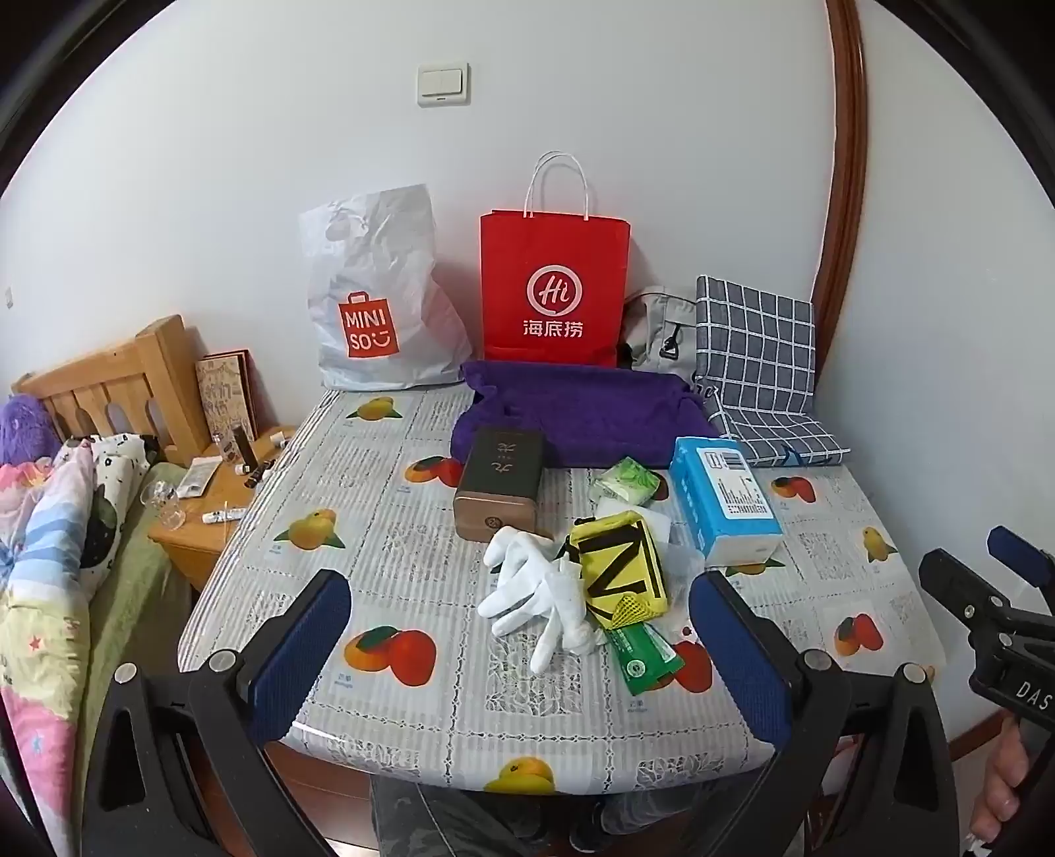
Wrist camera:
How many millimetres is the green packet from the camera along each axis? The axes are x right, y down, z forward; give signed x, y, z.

(107, 173, 314)

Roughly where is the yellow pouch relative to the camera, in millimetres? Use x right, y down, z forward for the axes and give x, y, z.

(89, 98, 350)

